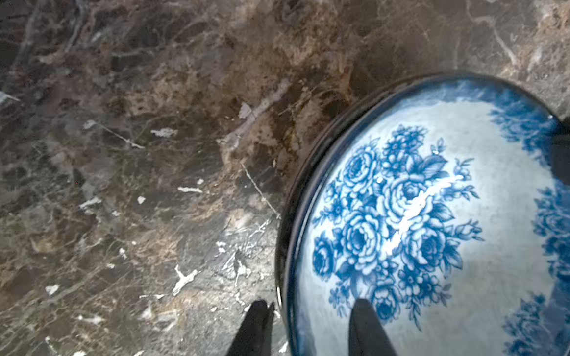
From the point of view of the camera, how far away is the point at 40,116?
5.40 inches

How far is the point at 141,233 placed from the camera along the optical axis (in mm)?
158

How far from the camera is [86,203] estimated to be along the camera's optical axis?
0.493 ft

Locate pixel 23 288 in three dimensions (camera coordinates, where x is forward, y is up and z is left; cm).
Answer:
(15.6, -4.2, 11.0)

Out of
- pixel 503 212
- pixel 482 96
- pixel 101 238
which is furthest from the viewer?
pixel 101 238

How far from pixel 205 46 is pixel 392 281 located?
127 millimetres

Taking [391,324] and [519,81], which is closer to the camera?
[391,324]

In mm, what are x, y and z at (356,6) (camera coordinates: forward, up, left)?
(146, 76, -34)

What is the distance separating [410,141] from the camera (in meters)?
0.13

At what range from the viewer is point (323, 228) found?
13.6 cm

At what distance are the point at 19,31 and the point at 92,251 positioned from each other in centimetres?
8.8

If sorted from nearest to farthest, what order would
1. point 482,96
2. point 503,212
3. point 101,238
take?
point 482,96
point 503,212
point 101,238

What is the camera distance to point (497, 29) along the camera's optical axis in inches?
6.36

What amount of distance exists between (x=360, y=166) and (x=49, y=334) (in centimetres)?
15.3

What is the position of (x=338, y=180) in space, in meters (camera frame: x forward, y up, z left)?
(0.132, 0.000, -0.022)

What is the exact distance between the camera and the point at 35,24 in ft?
0.42

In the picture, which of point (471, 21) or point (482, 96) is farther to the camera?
point (471, 21)

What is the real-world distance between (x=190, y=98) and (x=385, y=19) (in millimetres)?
98

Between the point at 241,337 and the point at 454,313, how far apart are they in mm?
105

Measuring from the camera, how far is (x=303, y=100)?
0.15m

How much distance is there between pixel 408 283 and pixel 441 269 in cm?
1.6

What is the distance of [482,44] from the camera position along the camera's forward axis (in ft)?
0.53

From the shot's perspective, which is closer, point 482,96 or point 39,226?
point 482,96
